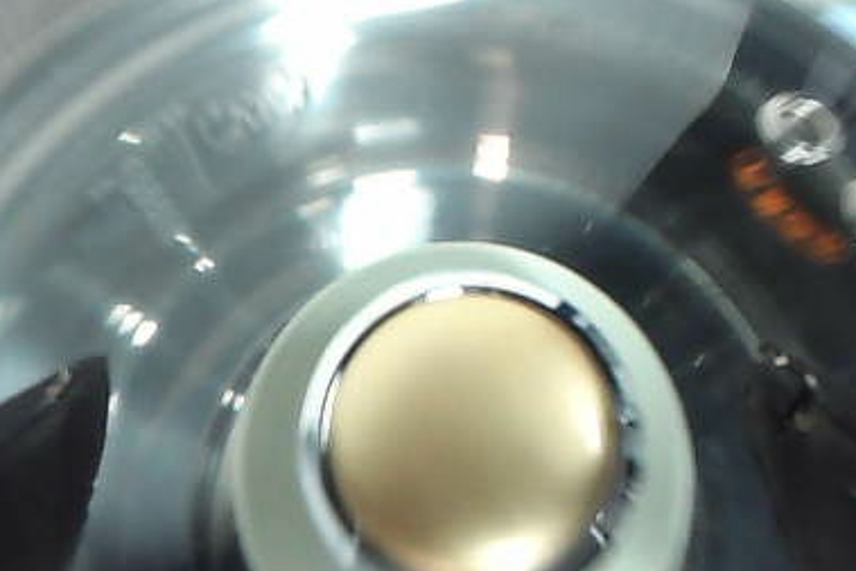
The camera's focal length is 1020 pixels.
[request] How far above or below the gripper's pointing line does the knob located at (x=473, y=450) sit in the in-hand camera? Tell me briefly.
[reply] 0.3 in down.
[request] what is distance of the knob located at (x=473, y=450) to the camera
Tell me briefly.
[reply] Maybe 5.2 in.
